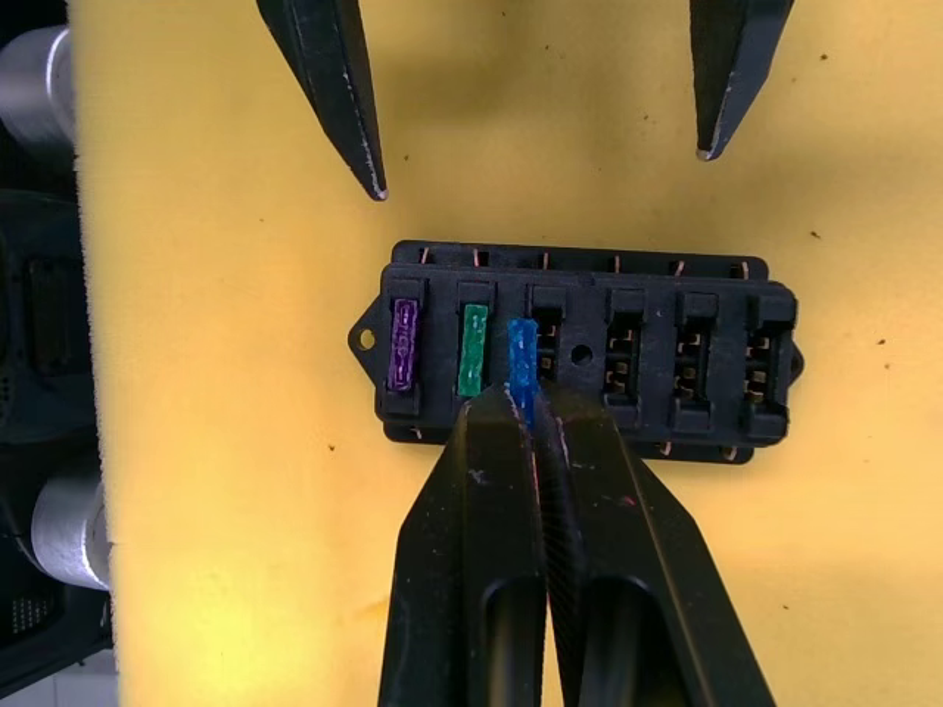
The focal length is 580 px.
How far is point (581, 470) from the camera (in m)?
0.070
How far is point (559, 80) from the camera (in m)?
0.141
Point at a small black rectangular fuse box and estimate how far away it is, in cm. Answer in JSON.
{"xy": [679, 338], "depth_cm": 12.1}
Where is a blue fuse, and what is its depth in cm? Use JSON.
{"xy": [522, 330], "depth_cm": 10.2}
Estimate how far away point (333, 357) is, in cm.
14.4
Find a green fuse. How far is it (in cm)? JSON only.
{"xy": [476, 312], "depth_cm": 12.1}
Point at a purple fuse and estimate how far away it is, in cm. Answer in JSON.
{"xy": [404, 308], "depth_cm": 12.2}
